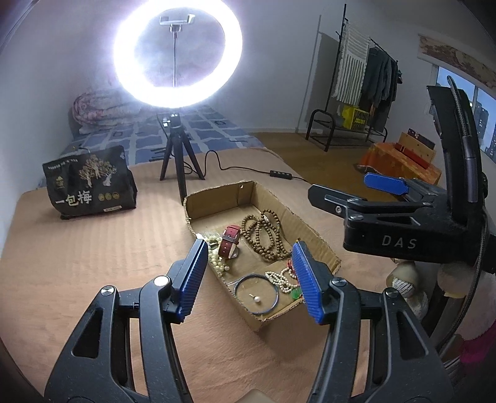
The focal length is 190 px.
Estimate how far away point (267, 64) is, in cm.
151.3
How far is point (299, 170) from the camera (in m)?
1.38
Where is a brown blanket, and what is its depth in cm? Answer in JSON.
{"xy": [135, 252], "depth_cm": 29.1}
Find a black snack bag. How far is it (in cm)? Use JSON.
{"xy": [95, 182], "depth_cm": 31.4}
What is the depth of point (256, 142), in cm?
81.6
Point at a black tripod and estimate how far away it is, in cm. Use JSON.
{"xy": [178, 137], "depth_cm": 38.5}
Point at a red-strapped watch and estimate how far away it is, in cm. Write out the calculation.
Pixel: (228, 249)
Opposite edges: (226, 258), (232, 225)
Apparent size = sqrt((232 - 226)**2 + (258 - 225)**2) = 34 px
True size ~ 5.3 cm
Depth = focal length * true size / apparent size = 190 * 5.3 / 34 = 29.6 cm
